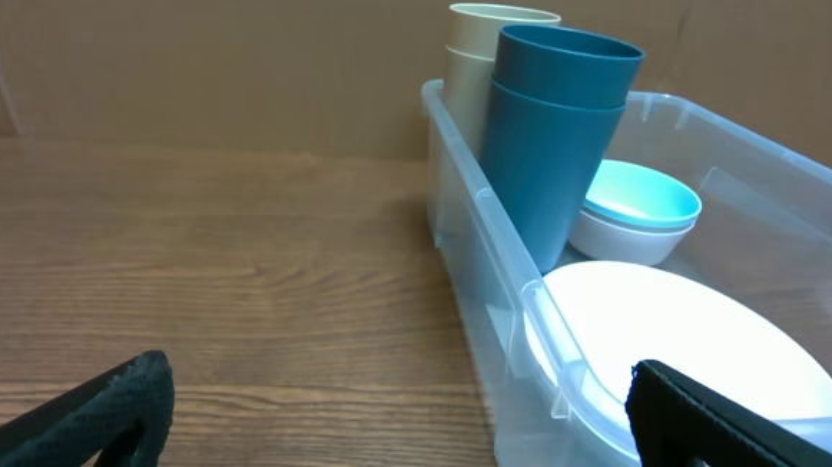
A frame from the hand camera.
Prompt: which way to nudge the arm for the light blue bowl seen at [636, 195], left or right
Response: Right

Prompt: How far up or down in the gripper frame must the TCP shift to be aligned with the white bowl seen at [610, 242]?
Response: Down by 0.130 m

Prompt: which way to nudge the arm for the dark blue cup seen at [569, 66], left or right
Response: Right

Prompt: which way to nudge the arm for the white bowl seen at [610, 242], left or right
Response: Right

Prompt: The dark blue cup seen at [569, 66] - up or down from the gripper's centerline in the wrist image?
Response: Up

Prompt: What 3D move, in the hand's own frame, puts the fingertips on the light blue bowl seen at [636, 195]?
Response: Right by 0.234 m; down by 0.120 m; forward by 0.357 m

